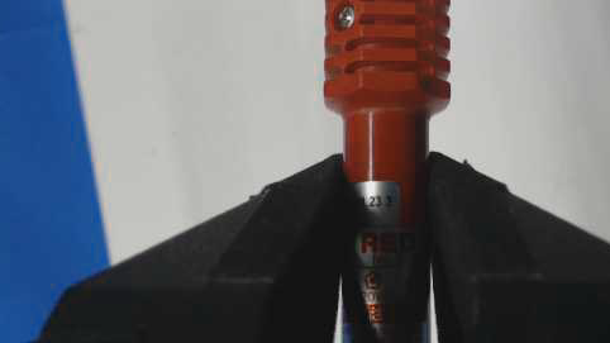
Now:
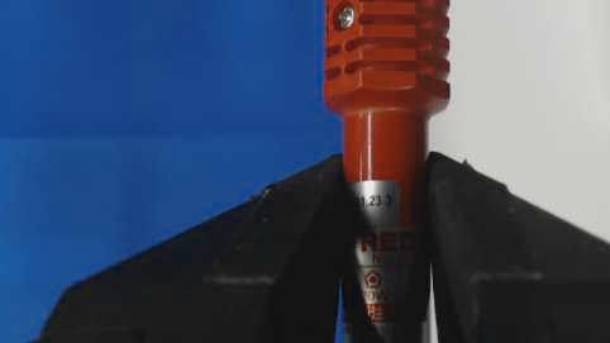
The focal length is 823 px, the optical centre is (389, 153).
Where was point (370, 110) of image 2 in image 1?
moved
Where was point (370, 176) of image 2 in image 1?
moved
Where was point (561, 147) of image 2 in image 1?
[239, 13]
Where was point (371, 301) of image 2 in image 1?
moved
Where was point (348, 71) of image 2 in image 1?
moved
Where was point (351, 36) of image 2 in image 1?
moved
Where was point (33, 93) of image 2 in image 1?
out of view
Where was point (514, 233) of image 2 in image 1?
on the gripper
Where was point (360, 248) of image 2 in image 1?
moved
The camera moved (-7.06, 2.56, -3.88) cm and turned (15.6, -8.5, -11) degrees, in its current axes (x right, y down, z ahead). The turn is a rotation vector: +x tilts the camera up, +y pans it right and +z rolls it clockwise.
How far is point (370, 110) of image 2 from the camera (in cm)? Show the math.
In image 1: it moved, so can't triangulate
Depth by eye ≈ 15.1 cm
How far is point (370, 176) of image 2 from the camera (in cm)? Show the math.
In image 1: it moved, so can't triangulate
Depth by eye ≈ 14.8 cm
